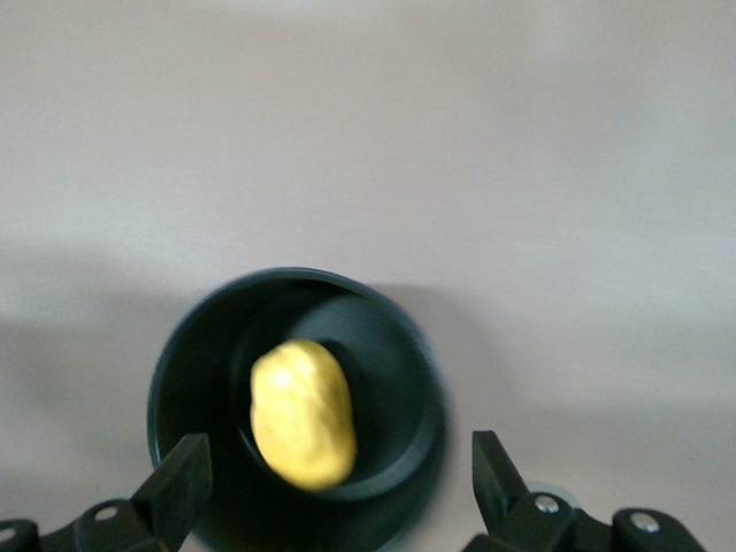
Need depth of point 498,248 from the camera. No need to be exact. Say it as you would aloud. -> thirty centimetres
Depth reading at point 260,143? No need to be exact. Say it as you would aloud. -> thirty-three centimetres
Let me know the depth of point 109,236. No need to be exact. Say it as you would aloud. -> thirty-five centimetres
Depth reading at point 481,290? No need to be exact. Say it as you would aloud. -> thirty centimetres
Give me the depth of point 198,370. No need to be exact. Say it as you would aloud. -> twenty-eight centimetres
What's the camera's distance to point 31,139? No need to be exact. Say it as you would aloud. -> thirty-seven centimetres
